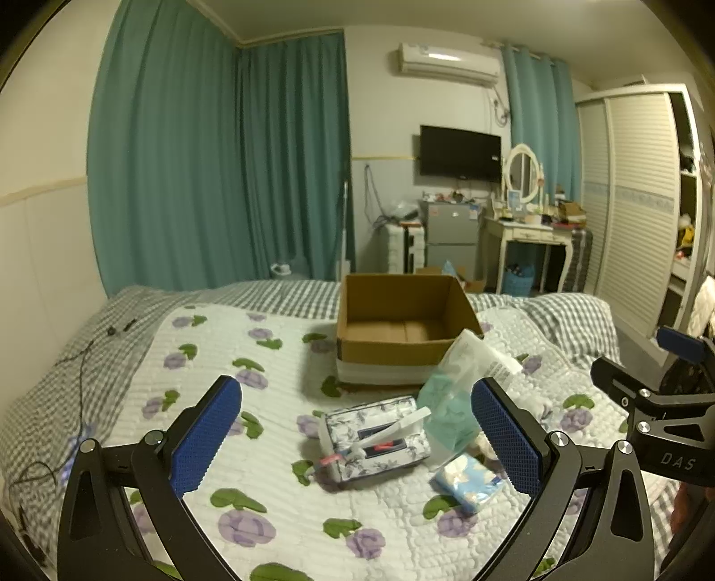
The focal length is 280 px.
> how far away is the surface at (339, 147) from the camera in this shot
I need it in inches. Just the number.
80.1
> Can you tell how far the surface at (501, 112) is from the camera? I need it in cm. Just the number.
174.7
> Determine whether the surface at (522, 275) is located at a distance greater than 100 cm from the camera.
Yes
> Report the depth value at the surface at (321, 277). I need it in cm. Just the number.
242.8
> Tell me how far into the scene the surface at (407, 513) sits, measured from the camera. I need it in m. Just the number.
0.238
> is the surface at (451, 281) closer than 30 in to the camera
Yes
